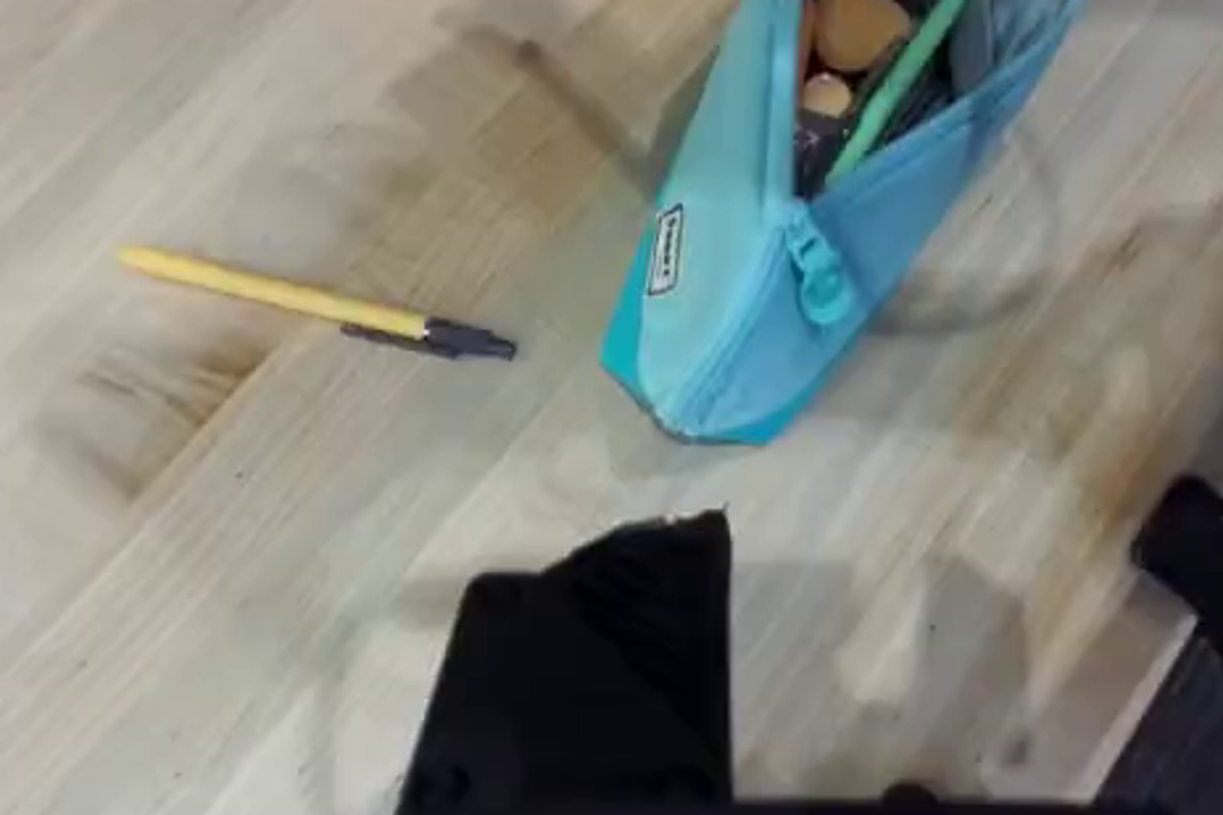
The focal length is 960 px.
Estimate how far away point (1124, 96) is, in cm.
43.8
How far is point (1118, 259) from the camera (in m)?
0.423
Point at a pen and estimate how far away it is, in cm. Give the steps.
Location: (320, 307)
Opposite edges: (119, 256), (515, 357)
Span in pixels = √((515 - 119)² + (357 - 256)²) = 409 px
Physical span ≈ 14.8 cm
Distance from the camera = focal length · physical span / span in pixels = 960 · 14.8 / 409 = 34.7 cm
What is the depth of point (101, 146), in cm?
36.6
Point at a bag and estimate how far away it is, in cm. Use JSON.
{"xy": [781, 249], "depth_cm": 29.6}
